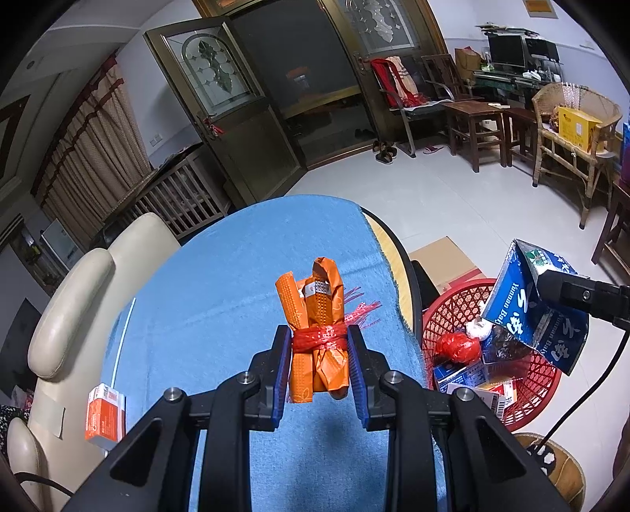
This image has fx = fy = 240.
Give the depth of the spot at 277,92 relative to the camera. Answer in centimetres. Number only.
203.7
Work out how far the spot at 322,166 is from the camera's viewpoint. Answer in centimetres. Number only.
256.8
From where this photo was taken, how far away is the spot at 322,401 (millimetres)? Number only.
258
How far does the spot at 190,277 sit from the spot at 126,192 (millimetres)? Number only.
2988
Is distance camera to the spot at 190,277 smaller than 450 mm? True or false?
False
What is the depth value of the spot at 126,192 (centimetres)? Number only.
237.8
